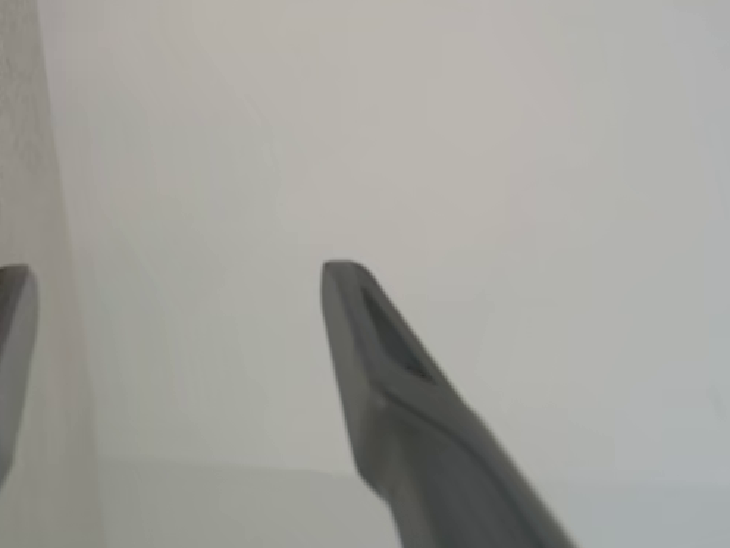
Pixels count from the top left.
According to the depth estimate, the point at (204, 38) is 48.8cm from the camera.
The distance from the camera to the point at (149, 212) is 58.7cm.
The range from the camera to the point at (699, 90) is 54.8cm.
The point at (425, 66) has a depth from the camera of 52.1cm.
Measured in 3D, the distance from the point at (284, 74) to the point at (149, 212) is 17.1cm.
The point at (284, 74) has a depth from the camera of 51.5cm.
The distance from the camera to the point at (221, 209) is 59.3cm.
